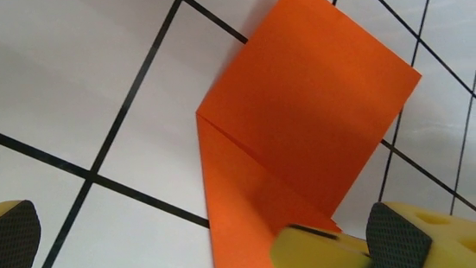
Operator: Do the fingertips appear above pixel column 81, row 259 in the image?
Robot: yes
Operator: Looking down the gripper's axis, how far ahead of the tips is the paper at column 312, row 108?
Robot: 121 mm
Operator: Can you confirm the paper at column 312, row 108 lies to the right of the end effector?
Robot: yes
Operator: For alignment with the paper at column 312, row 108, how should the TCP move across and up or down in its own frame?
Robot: 70 mm right, 33 mm down
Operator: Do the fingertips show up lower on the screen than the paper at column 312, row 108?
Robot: yes
